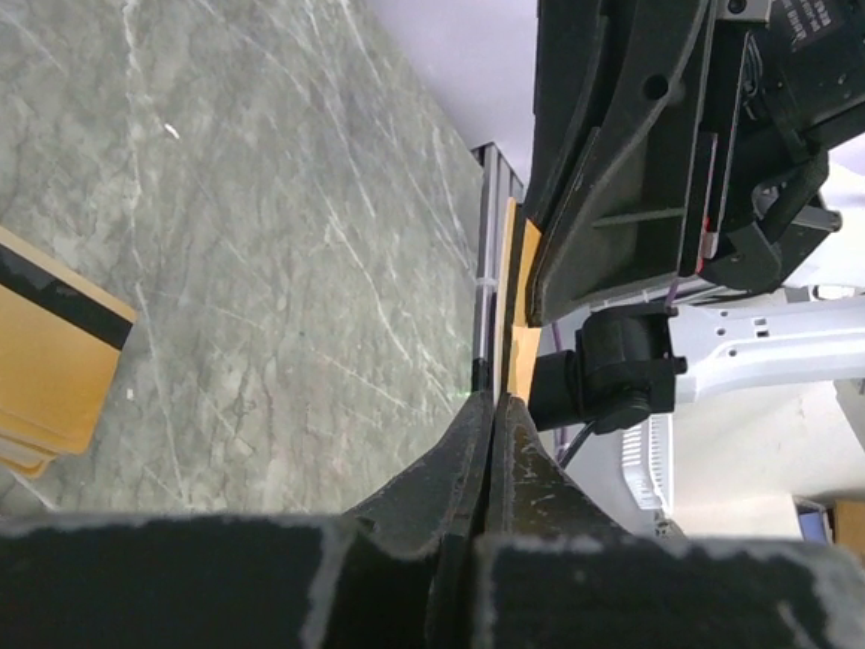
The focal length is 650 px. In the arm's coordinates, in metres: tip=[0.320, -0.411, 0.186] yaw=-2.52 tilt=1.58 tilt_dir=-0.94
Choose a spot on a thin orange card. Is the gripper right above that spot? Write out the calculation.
Thin orange card: pixel (519, 330)
Going straight down, the gripper lands at: (55, 537)
Offset right in the picture ≈ 0.006 m
Offset up in the picture ≈ 0.028 m
Picture right, in the arm's axes = (cos(yaw), sin(yaw)) = (cos(-2.52), sin(-2.52)) = (-0.813, -0.582)
Picture up, in the arm's axes = (-sin(yaw), cos(yaw)) = (0.582, -0.813)
Move = offset right × picture right + offset up × picture up = 0.006 × (-0.813, -0.582) + 0.028 × (0.582, -0.813) = (0.011, -0.026) m
Goal = tip + move = (0.320, -0.411) + (0.011, -0.026) = (0.331, -0.437) m
Length of the move = √(0.011² + (-0.026)²) = 0.028 m
Lined up (within 0.02 m)? 0.028 ≥ 0.02, so no
